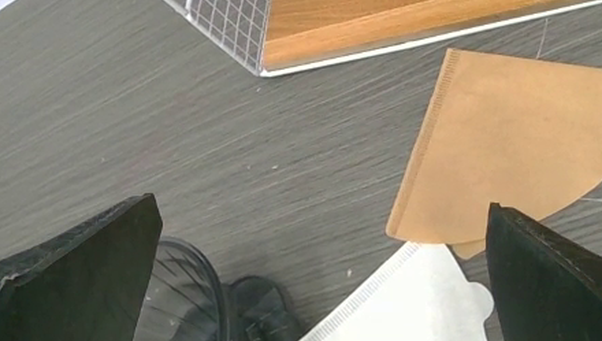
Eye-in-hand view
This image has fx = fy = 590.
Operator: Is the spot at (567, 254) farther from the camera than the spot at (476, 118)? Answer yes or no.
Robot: no
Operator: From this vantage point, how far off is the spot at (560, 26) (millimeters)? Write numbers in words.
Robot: three hundred seven millimetres
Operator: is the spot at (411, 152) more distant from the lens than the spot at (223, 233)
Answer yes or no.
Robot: no
